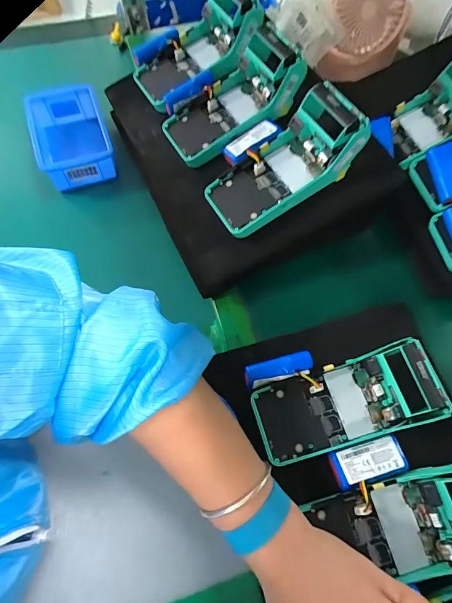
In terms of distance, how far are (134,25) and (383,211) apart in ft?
1.664

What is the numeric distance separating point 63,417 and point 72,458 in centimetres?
14.8

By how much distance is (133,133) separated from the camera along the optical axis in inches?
17.56

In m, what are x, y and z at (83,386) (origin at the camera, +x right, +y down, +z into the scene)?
(-0.094, 0.056, 0.234)

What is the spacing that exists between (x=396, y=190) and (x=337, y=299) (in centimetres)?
13.8

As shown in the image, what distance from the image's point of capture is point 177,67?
1.470 ft

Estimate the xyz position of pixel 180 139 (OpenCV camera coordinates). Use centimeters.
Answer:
(-5.6, -19.9, 43.2)

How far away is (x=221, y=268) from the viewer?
40.4 centimetres

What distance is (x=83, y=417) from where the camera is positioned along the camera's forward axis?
23.4 cm

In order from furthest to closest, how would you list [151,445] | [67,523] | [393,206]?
1. [393,206]
2. [67,523]
3. [151,445]

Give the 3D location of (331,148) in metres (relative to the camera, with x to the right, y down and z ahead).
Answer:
(0.106, -0.153, 0.354)

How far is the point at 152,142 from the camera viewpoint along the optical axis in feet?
1.450

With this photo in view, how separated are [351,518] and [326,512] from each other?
0.023m

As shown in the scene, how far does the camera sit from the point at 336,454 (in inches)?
13.15

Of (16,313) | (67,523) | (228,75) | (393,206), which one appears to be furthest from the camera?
(228,75)

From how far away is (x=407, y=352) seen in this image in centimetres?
32.6

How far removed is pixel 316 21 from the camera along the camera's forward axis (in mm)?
488

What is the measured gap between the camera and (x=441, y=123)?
444mm

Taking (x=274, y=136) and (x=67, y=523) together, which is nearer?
(x=67, y=523)

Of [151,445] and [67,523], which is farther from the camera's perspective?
[67,523]

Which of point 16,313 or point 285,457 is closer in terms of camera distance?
point 16,313

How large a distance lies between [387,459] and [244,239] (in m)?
0.260

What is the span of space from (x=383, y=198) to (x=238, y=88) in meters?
0.219
